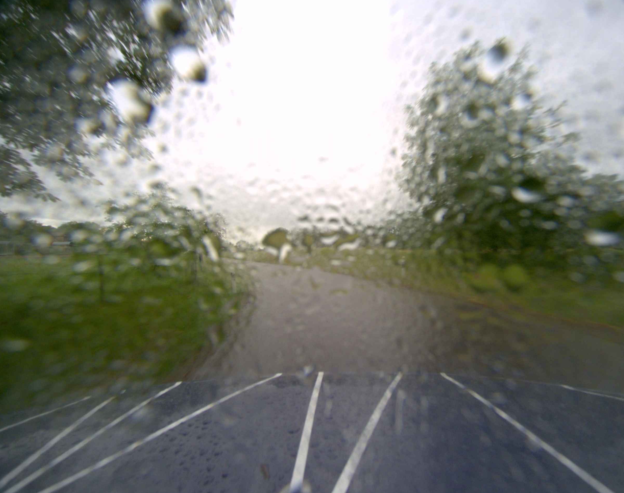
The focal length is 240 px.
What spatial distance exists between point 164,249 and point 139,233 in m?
1.84

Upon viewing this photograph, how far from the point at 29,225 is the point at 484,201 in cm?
7875

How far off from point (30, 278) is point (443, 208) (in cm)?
2010

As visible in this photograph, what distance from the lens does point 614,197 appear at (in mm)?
8849

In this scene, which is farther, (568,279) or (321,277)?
(321,277)

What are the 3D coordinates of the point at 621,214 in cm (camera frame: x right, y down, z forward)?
(1127, -115, 819)

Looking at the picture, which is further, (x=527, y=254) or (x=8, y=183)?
(x=527, y=254)

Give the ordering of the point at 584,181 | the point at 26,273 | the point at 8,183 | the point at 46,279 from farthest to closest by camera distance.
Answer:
the point at 26,273
the point at 46,279
the point at 584,181
the point at 8,183

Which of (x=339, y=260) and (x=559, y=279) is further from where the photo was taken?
(x=339, y=260)

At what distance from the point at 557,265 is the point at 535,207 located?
2876 mm

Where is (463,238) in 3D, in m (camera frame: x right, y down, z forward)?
(8.83, -0.43, 13.48)

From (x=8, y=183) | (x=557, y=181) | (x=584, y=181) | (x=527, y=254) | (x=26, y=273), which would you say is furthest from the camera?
(x=26, y=273)

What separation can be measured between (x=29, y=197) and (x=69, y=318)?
2.99 metres

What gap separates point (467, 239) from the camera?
40.9 feet

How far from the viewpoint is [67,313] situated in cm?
567

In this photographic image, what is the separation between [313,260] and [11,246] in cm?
6578

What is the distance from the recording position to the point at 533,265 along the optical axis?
30.7ft

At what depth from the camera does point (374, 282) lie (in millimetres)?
10870

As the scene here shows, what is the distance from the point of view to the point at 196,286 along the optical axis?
8639 millimetres

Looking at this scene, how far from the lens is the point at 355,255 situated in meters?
18.6

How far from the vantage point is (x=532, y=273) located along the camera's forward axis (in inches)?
363

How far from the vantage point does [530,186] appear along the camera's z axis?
8.71 m

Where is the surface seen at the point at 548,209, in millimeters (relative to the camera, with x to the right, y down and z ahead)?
(9202, -1432, 8880)
